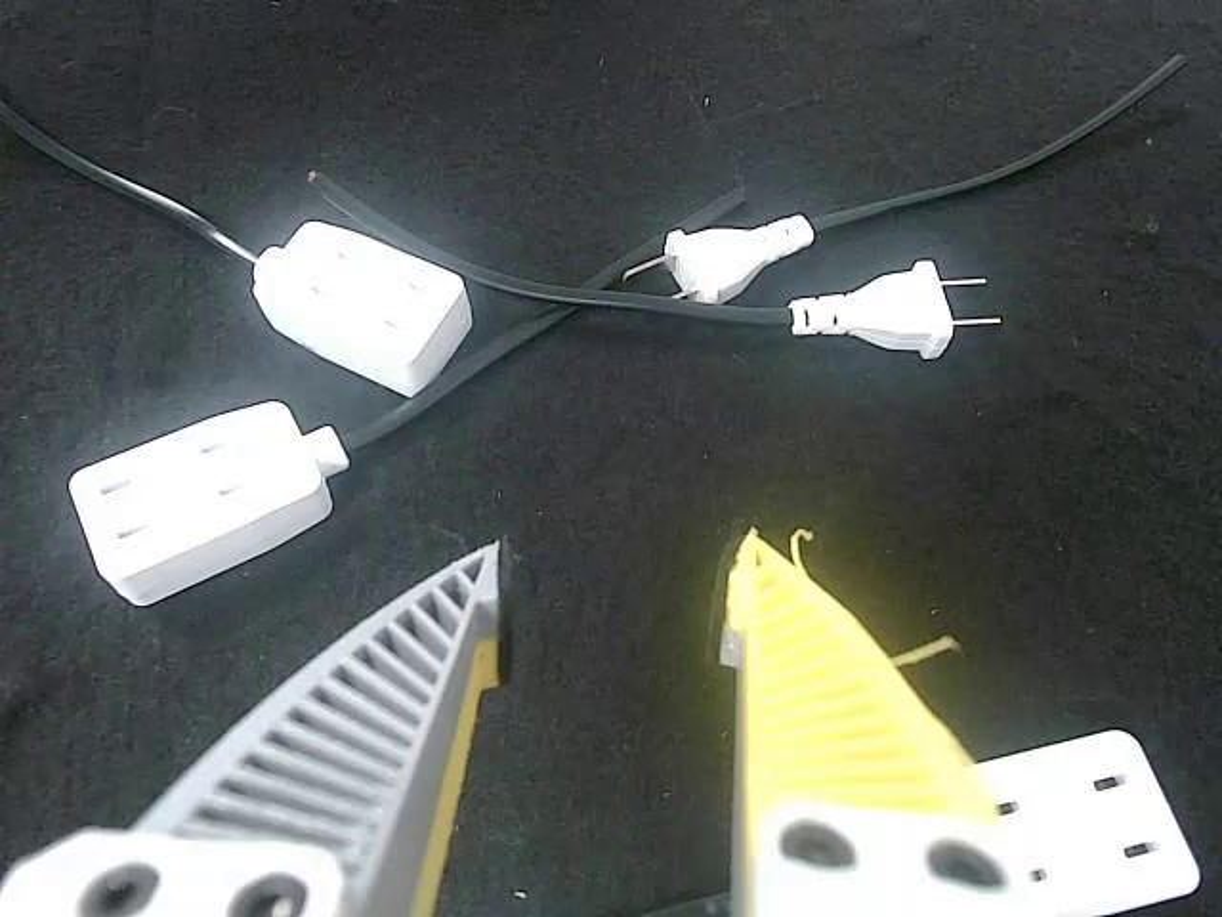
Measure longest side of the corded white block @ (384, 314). Roughly 55mm.
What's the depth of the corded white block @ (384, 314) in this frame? Roughly 211mm.
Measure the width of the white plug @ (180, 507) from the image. Roughly 33mm.
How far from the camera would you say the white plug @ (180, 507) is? Roughly 187mm.
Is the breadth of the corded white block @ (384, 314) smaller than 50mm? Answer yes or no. Yes.
